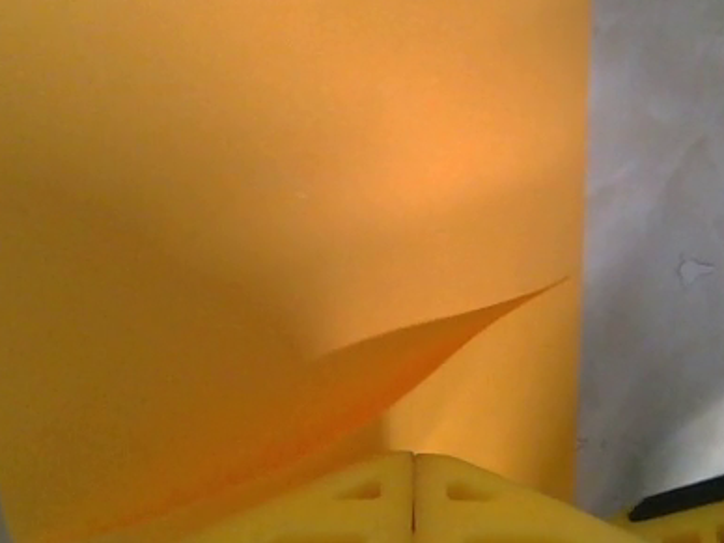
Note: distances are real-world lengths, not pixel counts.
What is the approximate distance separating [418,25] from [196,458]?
6.5 cm

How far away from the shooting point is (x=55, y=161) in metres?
0.076

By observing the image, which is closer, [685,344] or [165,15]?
[165,15]

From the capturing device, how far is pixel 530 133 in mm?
120

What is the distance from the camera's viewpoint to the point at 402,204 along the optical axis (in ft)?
0.352

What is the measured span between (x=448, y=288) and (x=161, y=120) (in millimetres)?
54

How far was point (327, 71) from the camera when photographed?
0.094m

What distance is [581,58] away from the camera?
4.87 inches

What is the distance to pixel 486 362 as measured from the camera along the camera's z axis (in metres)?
0.127

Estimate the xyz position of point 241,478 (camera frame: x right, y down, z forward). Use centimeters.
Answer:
(-1.6, 2.7, 10.1)

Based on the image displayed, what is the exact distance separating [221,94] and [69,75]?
17 mm

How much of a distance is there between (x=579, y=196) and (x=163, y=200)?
7.8 centimetres

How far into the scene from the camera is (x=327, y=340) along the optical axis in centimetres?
10.5

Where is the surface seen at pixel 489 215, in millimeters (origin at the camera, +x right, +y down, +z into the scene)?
(21, -9, 119)

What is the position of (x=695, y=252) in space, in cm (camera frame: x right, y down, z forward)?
(7.6, -0.4, 16.3)

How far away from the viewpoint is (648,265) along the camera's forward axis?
151 mm

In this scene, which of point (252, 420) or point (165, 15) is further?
point (252, 420)

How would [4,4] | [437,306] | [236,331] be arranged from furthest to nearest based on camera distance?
[437,306]
[236,331]
[4,4]

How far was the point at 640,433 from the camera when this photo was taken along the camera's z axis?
165 mm

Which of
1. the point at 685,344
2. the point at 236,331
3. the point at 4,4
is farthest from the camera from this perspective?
the point at 685,344

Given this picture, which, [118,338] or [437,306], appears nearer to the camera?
[118,338]

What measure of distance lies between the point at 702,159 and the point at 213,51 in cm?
11.7

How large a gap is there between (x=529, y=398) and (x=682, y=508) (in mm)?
39
